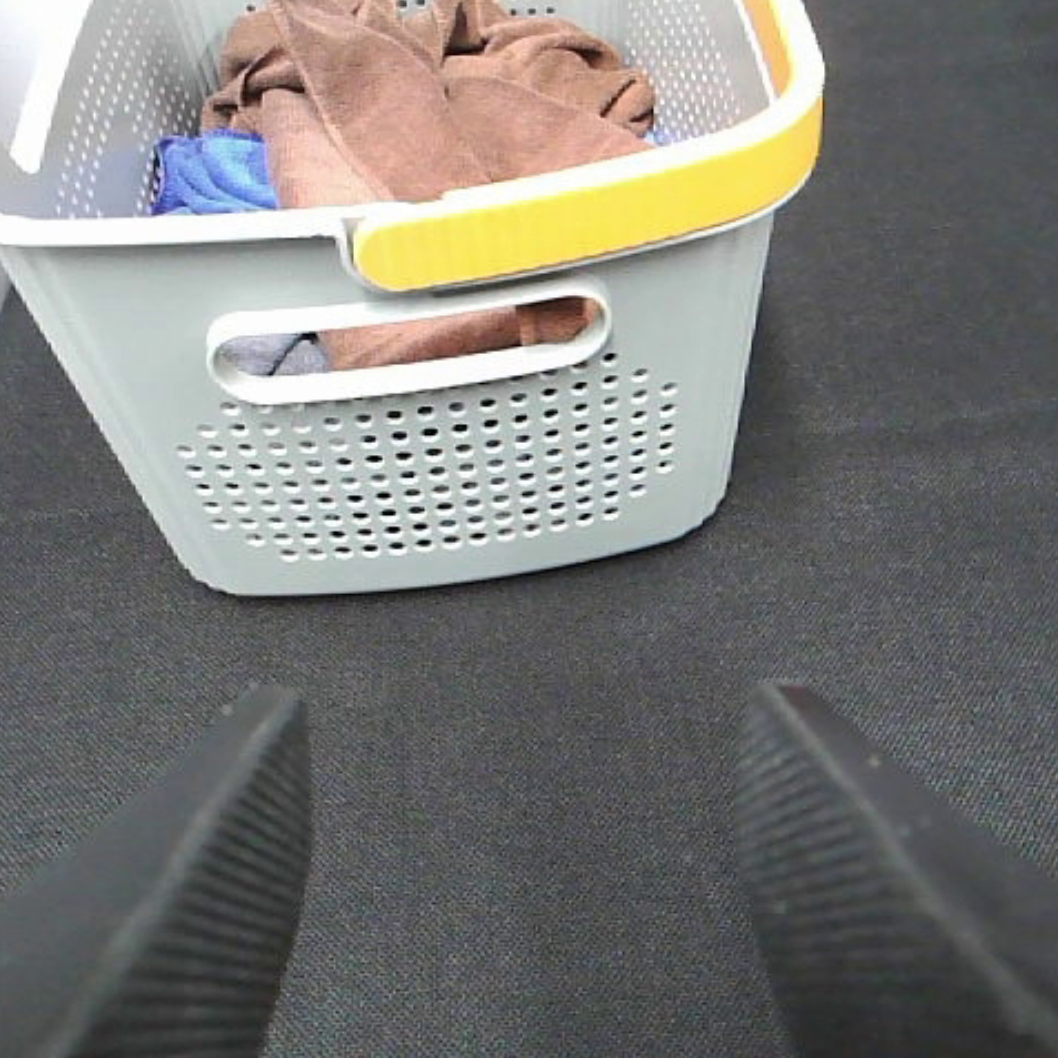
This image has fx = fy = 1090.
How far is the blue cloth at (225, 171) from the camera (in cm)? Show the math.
Real size ≈ 5.2 cm
Edge pixels: (160, 173), (268, 170)
Size in the image = √((268 − 160)² + (173 − 170)²) = 108 px
Depth = focal length × real size ÷ size in the image = 1090 × 5.2 ÷ 108 = 52.5 cm
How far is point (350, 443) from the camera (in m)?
0.364
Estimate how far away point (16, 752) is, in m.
0.407
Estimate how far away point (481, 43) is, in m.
0.597
